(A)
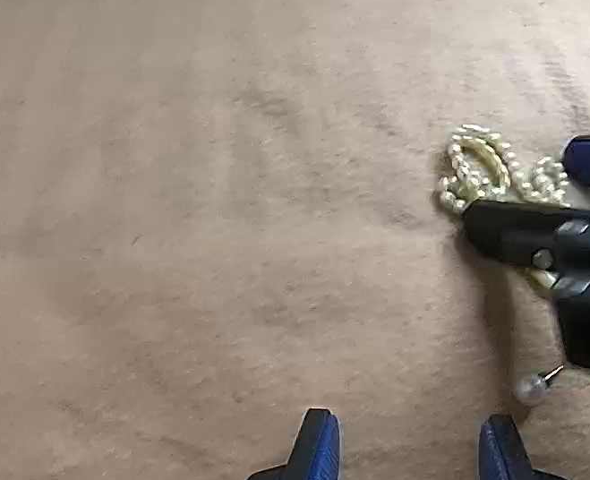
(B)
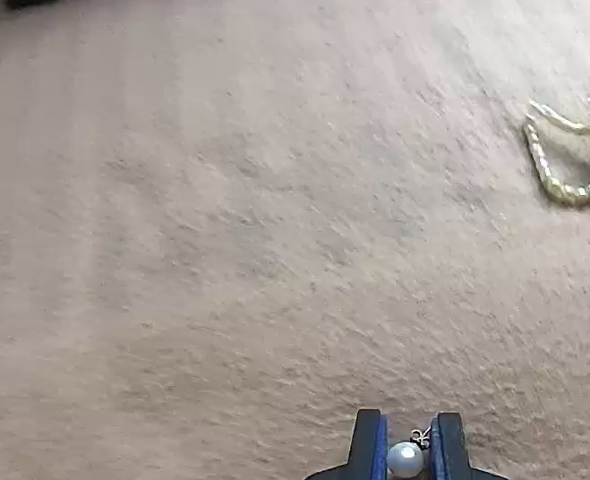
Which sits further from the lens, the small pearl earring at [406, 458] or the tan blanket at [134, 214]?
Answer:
the tan blanket
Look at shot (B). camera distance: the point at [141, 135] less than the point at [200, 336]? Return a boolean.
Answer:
false
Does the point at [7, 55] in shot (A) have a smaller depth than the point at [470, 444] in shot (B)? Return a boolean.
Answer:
false
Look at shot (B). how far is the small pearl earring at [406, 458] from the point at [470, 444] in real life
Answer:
approx. 17mm
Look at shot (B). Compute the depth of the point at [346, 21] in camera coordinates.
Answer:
approx. 203mm
